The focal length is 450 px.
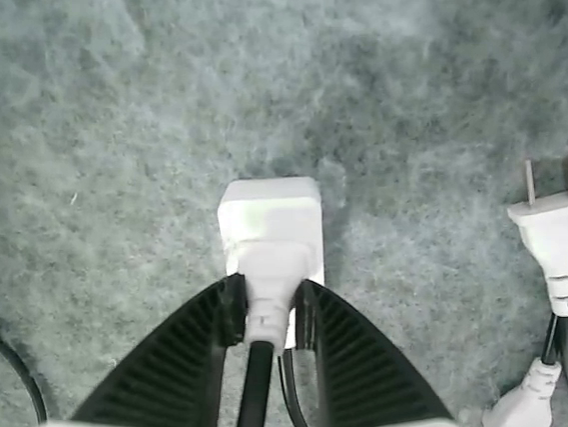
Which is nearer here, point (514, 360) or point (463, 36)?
point (463, 36)

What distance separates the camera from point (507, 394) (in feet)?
0.575

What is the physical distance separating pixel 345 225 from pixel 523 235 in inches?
2.23

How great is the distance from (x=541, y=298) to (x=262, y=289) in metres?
0.103

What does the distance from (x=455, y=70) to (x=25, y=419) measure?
0.217m

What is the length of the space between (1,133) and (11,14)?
3.5cm

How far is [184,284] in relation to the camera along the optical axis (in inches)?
6.47

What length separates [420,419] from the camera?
8.3 cm

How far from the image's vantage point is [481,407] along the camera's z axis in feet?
0.610

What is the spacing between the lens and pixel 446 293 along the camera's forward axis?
0.158m

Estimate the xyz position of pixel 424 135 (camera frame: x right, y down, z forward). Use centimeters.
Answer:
(4.2, -2.3, 13.3)

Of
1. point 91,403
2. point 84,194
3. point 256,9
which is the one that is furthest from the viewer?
point 84,194

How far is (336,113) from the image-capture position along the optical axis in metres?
0.131

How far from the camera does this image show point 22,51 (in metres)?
0.126

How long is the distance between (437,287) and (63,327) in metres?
0.141

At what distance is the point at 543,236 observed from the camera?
13.8 centimetres

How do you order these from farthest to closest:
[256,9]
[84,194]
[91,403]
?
[84,194], [256,9], [91,403]

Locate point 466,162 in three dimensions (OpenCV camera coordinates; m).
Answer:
(0.056, -0.016, 0.136)

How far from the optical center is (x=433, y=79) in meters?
0.125

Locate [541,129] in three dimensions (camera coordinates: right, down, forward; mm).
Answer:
(75, -25, 130)

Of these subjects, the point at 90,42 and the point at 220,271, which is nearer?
the point at 90,42

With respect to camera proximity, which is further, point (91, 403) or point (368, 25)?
point (368, 25)
